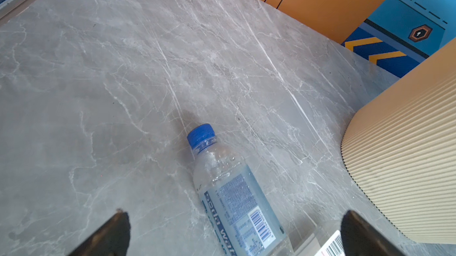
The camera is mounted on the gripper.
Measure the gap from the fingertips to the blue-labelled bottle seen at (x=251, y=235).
136 mm.
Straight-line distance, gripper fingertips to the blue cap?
166 mm.
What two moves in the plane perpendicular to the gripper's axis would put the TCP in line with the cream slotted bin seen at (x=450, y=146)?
246 mm to the right and 70 mm down.
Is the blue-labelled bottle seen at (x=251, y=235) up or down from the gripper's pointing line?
Down.
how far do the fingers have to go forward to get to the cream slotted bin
136 mm.
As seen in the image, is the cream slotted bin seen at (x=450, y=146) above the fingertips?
Yes.
